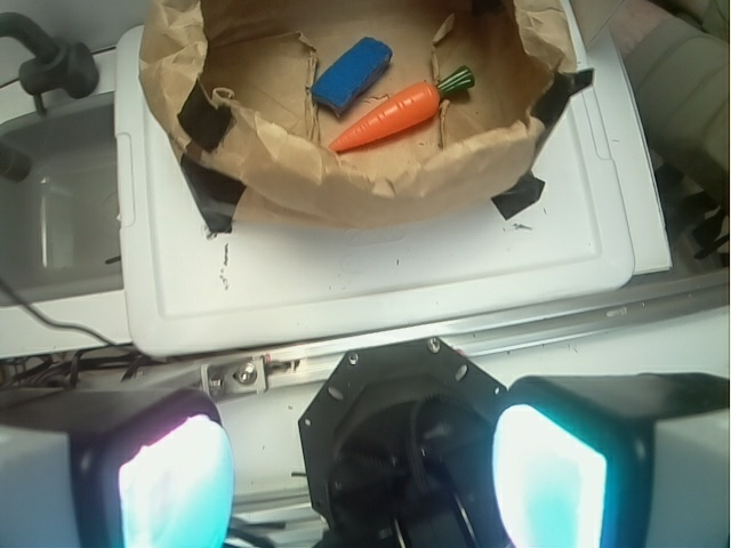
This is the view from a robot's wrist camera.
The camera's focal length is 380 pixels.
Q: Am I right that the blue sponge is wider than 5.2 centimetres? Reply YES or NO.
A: NO
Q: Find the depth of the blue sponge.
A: 29.3 centimetres
